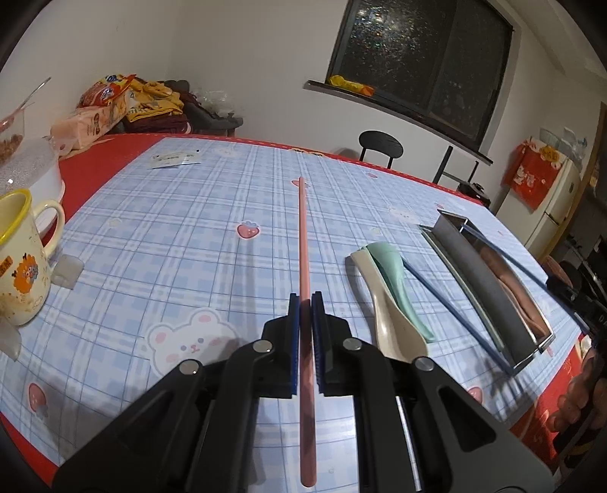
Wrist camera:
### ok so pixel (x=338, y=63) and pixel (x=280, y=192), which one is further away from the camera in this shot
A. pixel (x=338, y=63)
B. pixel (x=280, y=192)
A

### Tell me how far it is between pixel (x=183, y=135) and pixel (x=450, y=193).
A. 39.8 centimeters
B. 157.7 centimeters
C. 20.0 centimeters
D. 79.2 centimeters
D

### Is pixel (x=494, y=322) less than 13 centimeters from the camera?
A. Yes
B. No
B

